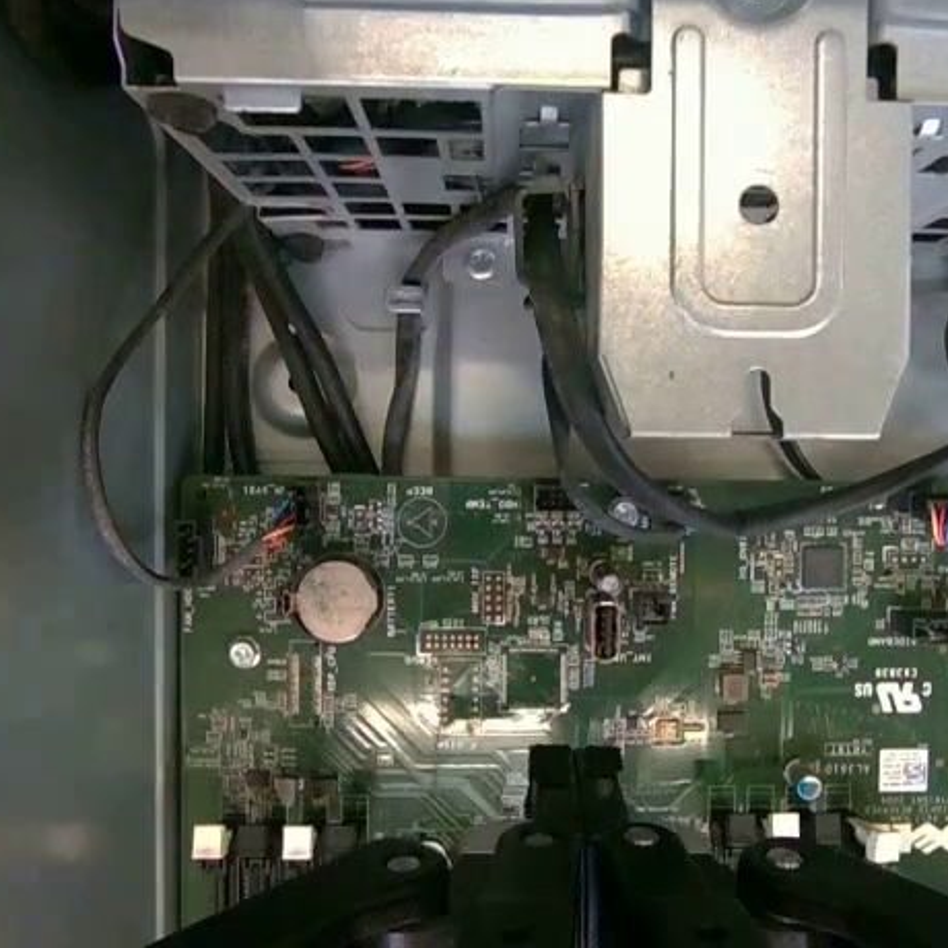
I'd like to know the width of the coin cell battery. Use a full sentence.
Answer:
The true width of the coin cell battery is 2.2 centimetres.
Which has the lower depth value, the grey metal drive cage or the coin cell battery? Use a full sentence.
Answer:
Of the grey metal drive cage and the coin cell battery, the one in front from the camera's view is the grey metal drive cage.
